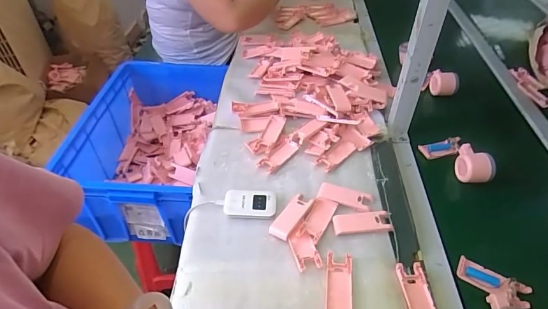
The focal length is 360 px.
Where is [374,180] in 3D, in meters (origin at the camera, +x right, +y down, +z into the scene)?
(0.202, 0.052, 0.721)

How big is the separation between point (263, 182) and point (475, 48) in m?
0.710

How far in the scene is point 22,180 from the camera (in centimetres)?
26.1

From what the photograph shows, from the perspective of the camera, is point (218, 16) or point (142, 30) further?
point (142, 30)

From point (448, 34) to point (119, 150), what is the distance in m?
1.011

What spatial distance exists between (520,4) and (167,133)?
151.7cm

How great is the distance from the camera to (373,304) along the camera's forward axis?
0.534 metres

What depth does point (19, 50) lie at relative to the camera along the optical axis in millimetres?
1939

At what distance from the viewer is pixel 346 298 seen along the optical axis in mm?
535

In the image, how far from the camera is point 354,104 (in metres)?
0.866

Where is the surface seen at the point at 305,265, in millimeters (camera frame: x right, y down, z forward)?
(51, 179, 580)

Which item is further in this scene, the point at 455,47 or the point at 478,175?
the point at 455,47

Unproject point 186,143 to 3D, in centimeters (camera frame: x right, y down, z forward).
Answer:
(-26.0, -3.1, 106.7)

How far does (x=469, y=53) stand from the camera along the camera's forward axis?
0.966 m

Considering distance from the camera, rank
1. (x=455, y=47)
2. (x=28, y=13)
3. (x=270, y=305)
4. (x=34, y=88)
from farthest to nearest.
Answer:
(x=28, y=13) > (x=34, y=88) > (x=455, y=47) > (x=270, y=305)

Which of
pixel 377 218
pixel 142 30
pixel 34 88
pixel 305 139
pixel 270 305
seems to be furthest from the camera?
pixel 142 30

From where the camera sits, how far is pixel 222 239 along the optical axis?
62.5 cm

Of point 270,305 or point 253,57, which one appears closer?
point 270,305

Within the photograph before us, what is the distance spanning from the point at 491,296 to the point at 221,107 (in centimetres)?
65.8

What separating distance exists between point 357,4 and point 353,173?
36.06 inches

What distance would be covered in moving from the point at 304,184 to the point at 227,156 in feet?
0.594

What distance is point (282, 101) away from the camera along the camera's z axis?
88.7 cm

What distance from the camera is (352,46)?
1131 mm
